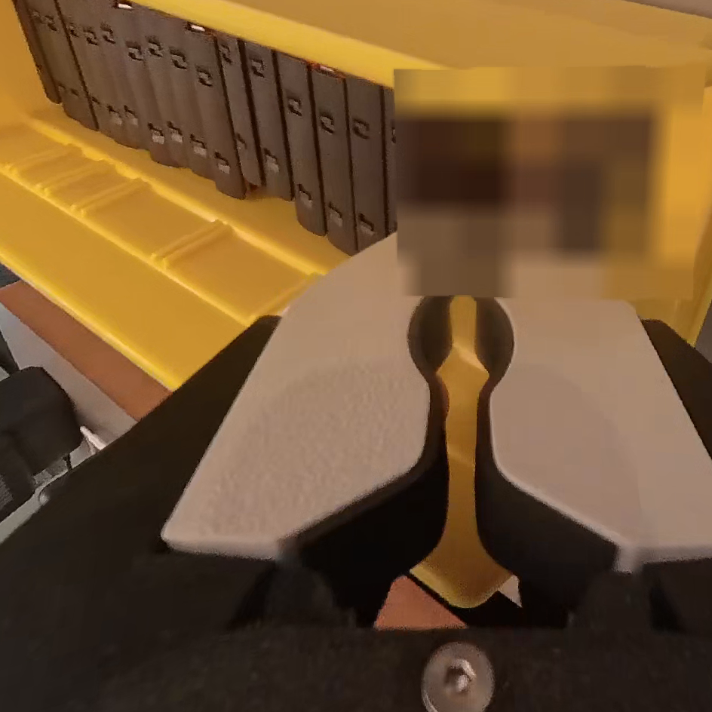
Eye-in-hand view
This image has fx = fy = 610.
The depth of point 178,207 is 8.8 in.
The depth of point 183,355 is 7.0 in.
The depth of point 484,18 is 3.8 in.
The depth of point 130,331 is 7.3 in.
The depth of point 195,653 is 2.3 in.
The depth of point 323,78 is 6.1 in.
